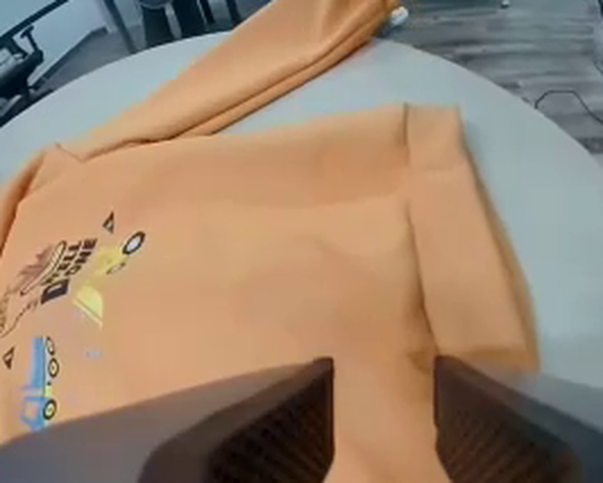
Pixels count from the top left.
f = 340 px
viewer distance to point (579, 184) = 17 cm
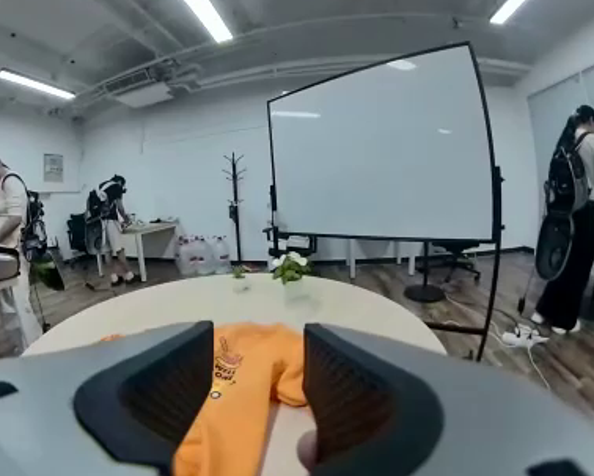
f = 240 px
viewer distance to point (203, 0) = 129 cm
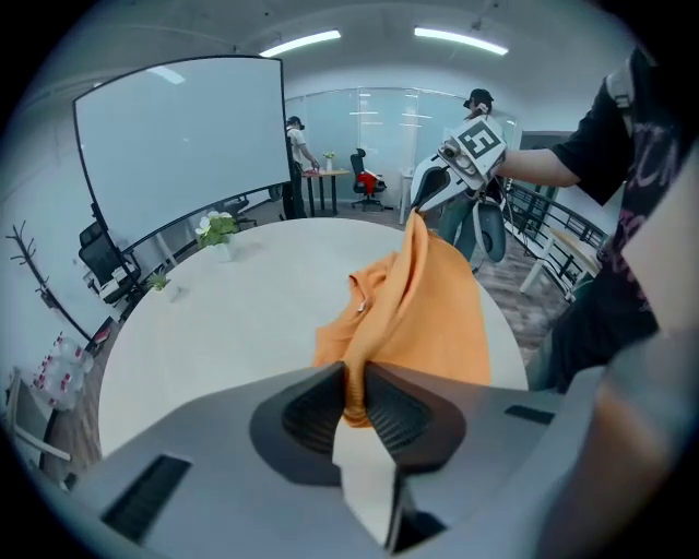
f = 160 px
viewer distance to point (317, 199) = 307 cm
